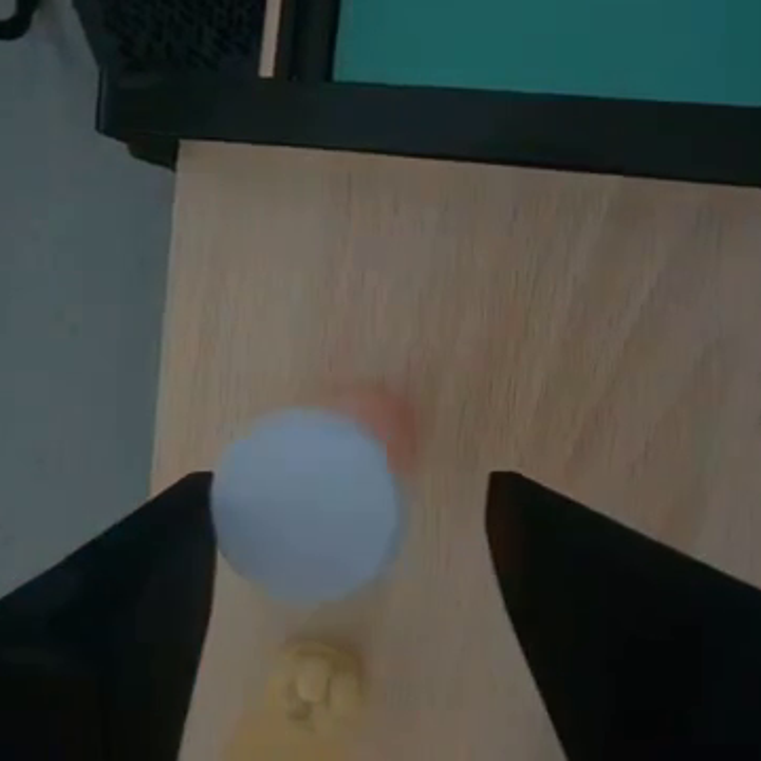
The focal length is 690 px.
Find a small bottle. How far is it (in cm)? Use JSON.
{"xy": [311, 502], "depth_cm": 8.8}
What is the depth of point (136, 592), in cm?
6.9
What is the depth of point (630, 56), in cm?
25.1
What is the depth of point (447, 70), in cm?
26.8
